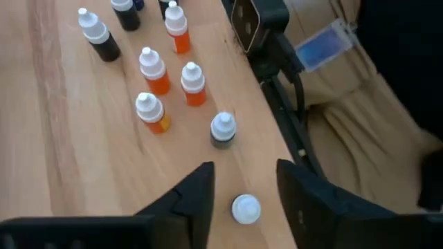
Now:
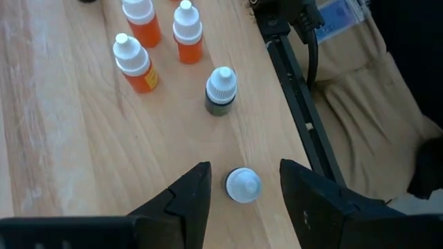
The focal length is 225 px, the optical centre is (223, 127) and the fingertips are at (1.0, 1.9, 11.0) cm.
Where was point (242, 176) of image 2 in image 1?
[245, 202]
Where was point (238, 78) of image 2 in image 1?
[237, 117]
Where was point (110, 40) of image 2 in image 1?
[129, 91]
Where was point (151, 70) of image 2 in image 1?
[164, 115]
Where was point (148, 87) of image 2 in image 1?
[162, 129]
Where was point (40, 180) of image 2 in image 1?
[76, 213]
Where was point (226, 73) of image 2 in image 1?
[226, 118]
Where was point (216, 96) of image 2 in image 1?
[219, 136]
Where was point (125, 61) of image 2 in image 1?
[145, 113]
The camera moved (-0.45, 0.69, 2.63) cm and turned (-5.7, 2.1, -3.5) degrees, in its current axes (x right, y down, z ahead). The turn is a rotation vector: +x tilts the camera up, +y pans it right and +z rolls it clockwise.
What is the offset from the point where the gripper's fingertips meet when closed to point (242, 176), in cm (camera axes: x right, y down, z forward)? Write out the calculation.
Same point in image 1: (245, 202)
Lens distortion: small, but the shift is too small to rely on once the turn is undone
Depth by eye ≈ 11.5 cm
Right of the camera = (x − centre x) × depth / focal length = (242 − 223) × 11.5 / 225 = 1.0 cm
Down from the camera = (y − centre y) × depth / focal length = (176 − 127) × 11.5 / 225 = 2.5 cm
From the fingertips = (right, down, depth) − fingertips = (1.0, 2.5, 11.5) − (1.0, 1.9, 11.0) = (0.0, 0.6, 0.5) cm
Would closing now pinch that exact spot? yes
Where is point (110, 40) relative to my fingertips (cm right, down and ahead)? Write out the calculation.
Same point in image 1: (129, 91)
Lens distortion: small
Without the rotation = (129, 91) rotated by (5.7, -2.1, 3.5) degrees = (120, 61)
Shift in y = 61 − 40 = 21 px
Pixels from centre = 61 − 127 = -66 px
Depth = (focal length × move down − pixels from centre × move ahead) / shift = (225 × 0.69 − (-66) × 2.63) / 21 = (155.25 − (-173.58)) / 21 = 328.83 / 21 = 15.7 cm
Right of the camera = (x − centre x) × depth / focal length = (110 − 223) × 15.7 / 225 = -7.9 cm
Down from the camera = (y − centre y) × depth / focal length = (40 − 127) × 15.7 / 225 = -6.1 cm
From the fingertips = (right, down, depth) − fingertips = (-7.9, -6.1, 15.7) − (1.0, 1.9, 11.0) = (-8.9, -8.0, 4.7) cm
Would closing now pinch that exact spot? no
